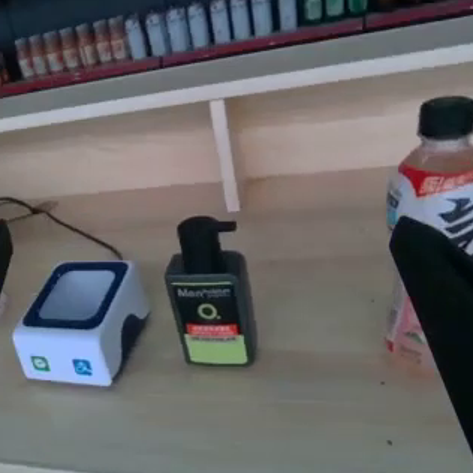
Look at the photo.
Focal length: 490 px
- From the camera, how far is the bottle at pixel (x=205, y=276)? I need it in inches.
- It's 14.7 in away.
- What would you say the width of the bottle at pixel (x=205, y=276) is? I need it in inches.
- Looks like 2.5 in.
